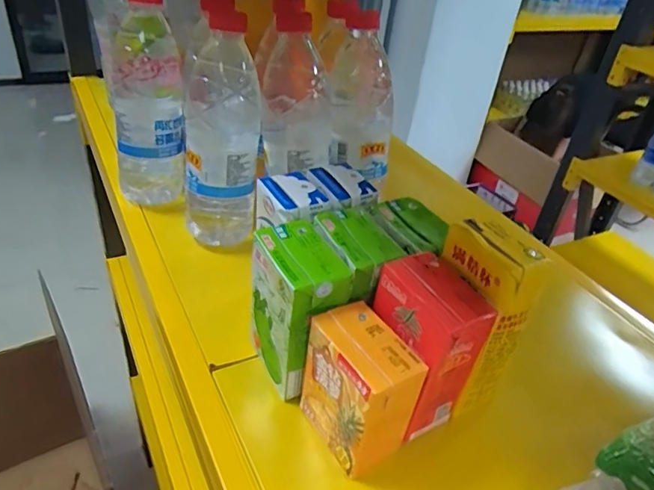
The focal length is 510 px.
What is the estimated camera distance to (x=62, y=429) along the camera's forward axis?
143.0 centimetres

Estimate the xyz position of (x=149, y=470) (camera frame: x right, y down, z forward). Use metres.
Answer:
(-0.510, 0.649, 1.462)

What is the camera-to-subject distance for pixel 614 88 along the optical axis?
1658 mm

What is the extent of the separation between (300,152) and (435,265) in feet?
0.645

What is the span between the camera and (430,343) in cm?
29.3

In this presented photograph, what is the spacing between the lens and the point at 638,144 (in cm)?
200.1

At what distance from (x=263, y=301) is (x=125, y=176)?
0.836 ft

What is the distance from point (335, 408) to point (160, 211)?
31.8 cm

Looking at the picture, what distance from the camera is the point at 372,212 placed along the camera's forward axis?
385 mm

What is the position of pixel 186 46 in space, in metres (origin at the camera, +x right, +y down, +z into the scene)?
(-0.139, -0.196, 0.502)

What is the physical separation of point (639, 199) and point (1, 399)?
201.4cm

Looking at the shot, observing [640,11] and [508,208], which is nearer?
[640,11]

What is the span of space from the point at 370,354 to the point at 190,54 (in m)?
0.346

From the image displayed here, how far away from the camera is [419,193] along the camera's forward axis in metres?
0.656

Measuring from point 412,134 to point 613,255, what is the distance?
119.0cm

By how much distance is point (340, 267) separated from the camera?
319mm

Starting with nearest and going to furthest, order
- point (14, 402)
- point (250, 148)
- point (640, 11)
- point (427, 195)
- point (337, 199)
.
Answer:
point (337, 199) → point (250, 148) → point (427, 195) → point (14, 402) → point (640, 11)

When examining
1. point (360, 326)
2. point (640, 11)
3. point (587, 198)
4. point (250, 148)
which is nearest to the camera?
point (360, 326)

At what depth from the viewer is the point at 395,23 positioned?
8.733ft

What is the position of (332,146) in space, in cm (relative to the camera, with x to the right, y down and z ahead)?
(0.6, -9.6, 49.3)

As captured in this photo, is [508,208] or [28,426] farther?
[508,208]

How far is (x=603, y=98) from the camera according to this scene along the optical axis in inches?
66.23

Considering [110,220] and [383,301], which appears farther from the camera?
[110,220]
